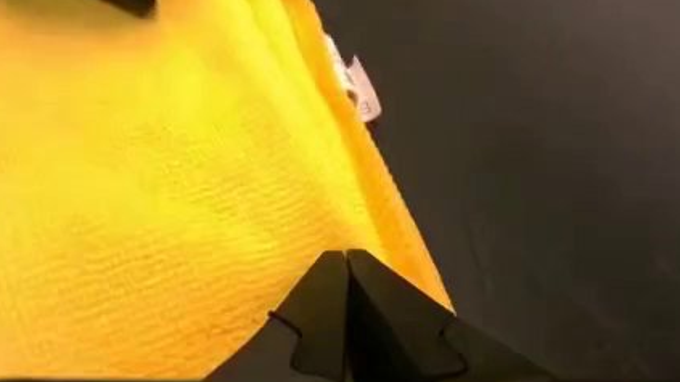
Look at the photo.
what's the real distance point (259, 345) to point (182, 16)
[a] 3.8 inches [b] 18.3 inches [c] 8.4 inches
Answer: a
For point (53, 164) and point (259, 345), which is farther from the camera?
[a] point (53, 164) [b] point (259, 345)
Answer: a
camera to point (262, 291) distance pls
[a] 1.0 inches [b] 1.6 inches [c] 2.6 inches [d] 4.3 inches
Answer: d
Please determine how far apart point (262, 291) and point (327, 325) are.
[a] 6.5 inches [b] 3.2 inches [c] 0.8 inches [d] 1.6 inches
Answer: d
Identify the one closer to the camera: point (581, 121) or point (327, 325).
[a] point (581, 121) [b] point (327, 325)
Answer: b
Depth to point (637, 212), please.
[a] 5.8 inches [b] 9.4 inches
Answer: a
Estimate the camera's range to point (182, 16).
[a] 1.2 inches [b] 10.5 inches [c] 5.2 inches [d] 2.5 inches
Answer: c
